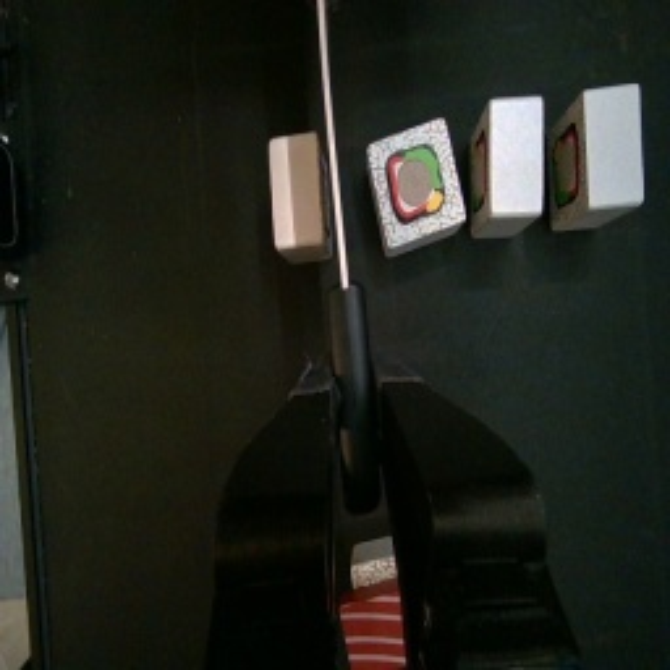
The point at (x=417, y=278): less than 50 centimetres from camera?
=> Yep.
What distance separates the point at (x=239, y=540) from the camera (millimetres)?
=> ~72 millimetres.
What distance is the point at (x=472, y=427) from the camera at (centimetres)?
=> ~9.3 centimetres.
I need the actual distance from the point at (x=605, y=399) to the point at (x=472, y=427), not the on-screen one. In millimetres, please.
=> ~143 millimetres.
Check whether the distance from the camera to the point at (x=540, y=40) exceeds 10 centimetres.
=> Yep.
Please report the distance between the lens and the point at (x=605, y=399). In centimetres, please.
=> ~19.6 centimetres.
